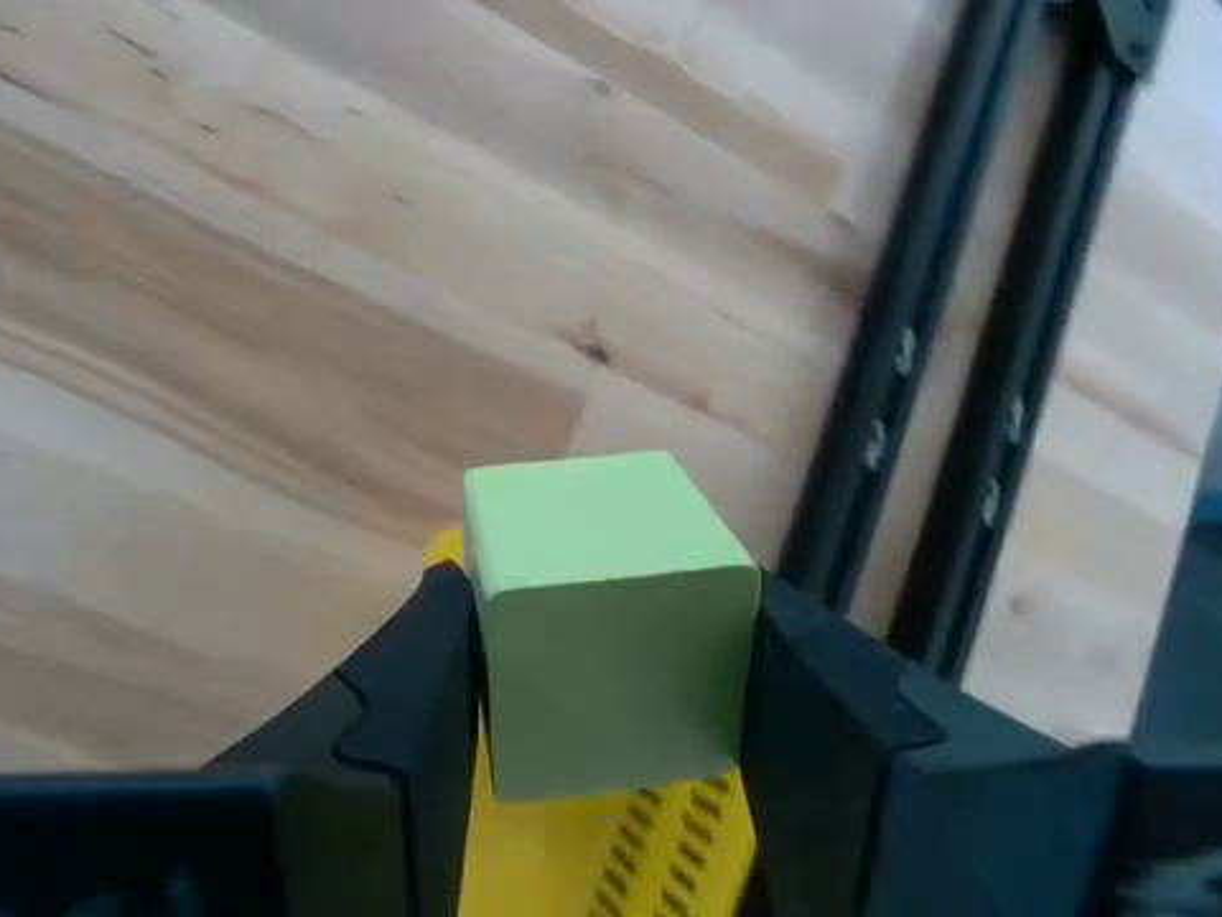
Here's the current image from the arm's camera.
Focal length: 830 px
farthest of the yellow bin and the green block: The yellow bin.
the green block width estimate: 3.0 centimetres.
